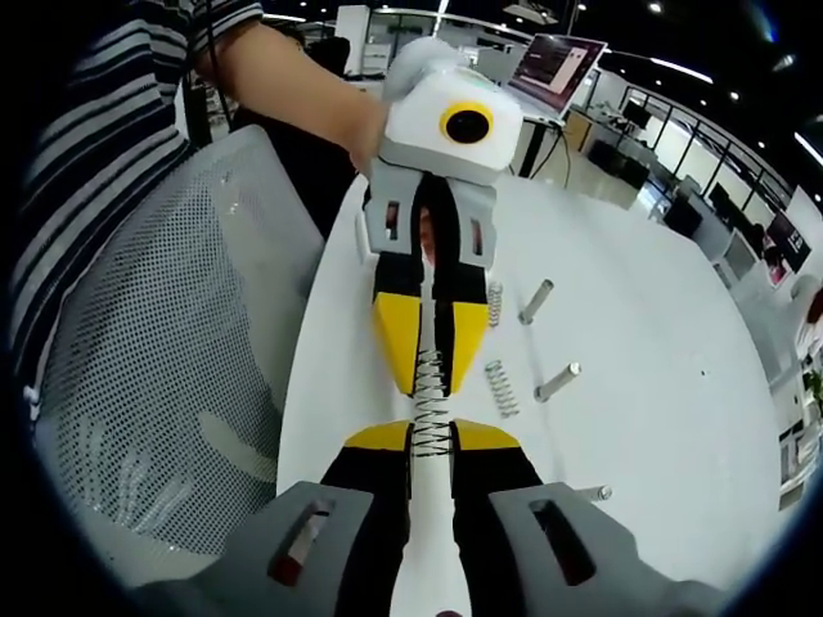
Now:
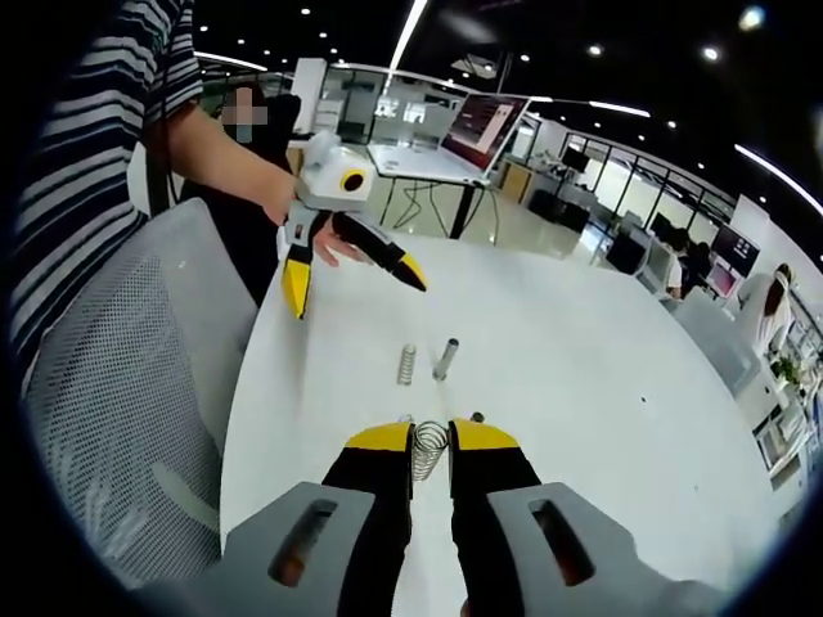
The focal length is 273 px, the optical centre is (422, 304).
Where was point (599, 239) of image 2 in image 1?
[657, 199]
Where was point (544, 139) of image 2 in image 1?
[603, 90]
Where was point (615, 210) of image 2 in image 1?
[674, 172]
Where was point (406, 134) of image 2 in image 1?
hidden
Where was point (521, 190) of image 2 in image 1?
[581, 139]
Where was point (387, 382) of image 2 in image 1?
hidden
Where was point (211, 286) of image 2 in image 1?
[272, 219]
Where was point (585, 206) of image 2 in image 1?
[645, 163]
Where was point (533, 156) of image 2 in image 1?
[592, 105]
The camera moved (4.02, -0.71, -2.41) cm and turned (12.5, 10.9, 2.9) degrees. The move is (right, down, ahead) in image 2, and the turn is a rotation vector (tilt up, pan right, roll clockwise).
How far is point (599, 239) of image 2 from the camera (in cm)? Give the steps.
Same point in image 1: (657, 199)
Lens distortion: too large to triangulate
Depth by eye ≈ 422.5 cm
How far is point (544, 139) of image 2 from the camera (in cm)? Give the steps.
Same point in image 1: (603, 90)
Lens distortion: too large to triangulate
Depth by eye ≈ 457.9 cm
